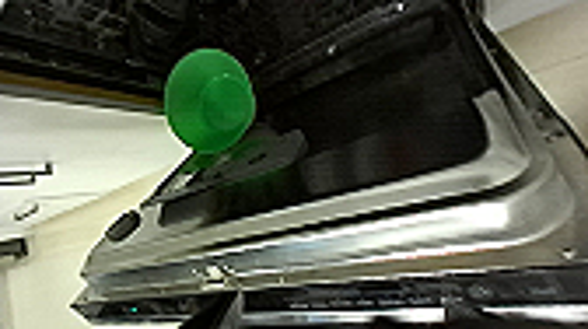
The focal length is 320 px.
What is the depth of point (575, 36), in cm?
62.4
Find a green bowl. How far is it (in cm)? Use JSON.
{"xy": [211, 99], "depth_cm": 46.8}
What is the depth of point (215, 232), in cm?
29.3
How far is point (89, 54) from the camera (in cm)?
54.3
